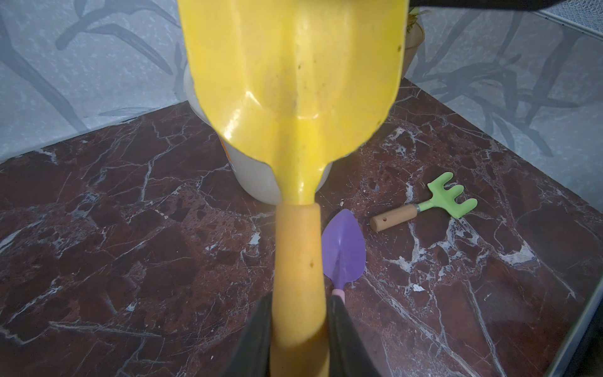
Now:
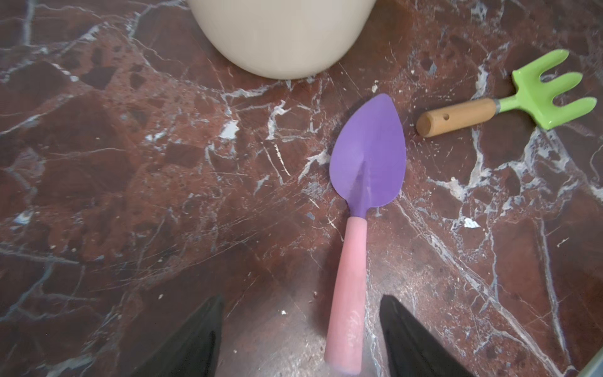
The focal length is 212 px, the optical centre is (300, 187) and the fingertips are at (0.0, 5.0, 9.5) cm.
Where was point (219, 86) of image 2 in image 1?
[248, 212]
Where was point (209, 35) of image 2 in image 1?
[242, 184]
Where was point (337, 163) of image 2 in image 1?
[322, 254]
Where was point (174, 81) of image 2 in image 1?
[222, 212]
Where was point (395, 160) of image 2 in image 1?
[358, 249]
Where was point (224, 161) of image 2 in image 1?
[252, 259]
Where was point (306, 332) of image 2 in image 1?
out of view
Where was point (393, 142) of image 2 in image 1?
[355, 237]
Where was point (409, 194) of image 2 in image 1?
[372, 270]
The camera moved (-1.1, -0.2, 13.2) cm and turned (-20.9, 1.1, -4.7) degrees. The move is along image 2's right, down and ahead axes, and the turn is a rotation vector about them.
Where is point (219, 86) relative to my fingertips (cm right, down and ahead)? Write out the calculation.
Same point in image 1: (248, 212)
Lens distortion: small, but non-square pixels can throw off triangulation
Depth ≈ 20.9 cm
Right of the camera ≈ -8.0 cm
Down from the camera ≈ -9.4 cm
Offset = (right, down, depth) - fingertips = (-8.0, -9.4, 20.9) - (0.0, 5.0, 9.5) = (-8.0, -14.4, 11.4) cm
Between the fingers? no
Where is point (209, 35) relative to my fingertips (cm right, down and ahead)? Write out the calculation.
Same point in image 1: (242, 184)
Lens distortion: small, but non-square pixels can throw off triangulation
Depth ≈ 18.8 cm
Right of the camera ≈ -8.1 cm
Down from the camera ≈ -12.6 cm
Offset = (right, down, depth) - fingertips = (-8.1, -12.6, 18.8) - (0.0, 5.0, 9.5) = (-8.1, -17.6, 9.3) cm
Between the fingers? no
